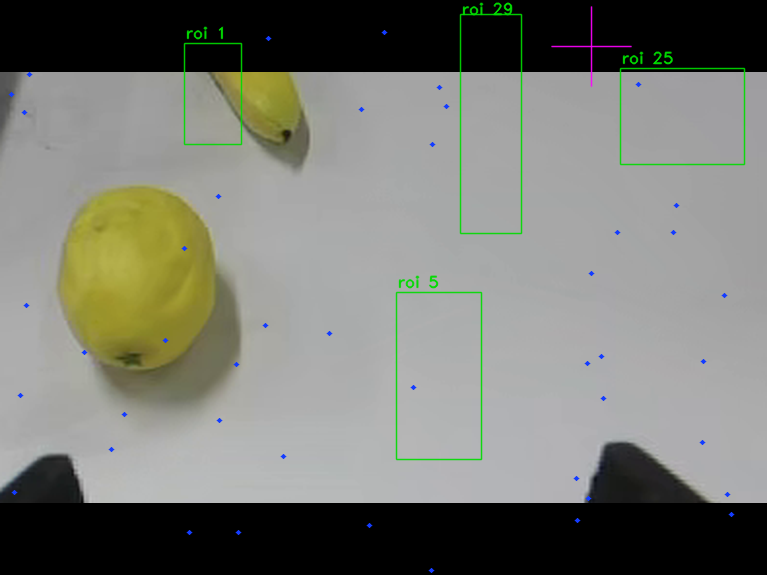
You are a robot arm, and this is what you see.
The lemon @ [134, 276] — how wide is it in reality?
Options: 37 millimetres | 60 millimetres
60 millimetres

